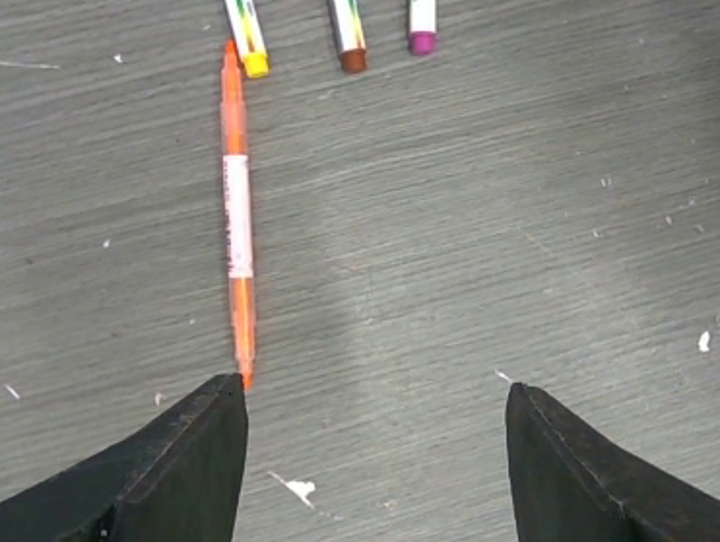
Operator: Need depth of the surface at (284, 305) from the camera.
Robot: About 31.4 centimeters.
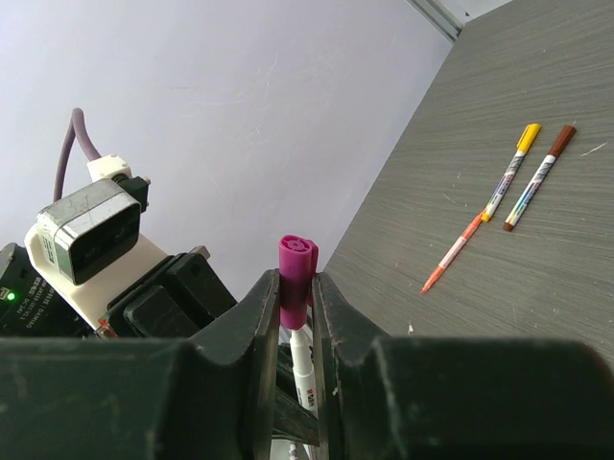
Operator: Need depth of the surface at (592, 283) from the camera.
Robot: About 33.6 centimeters.
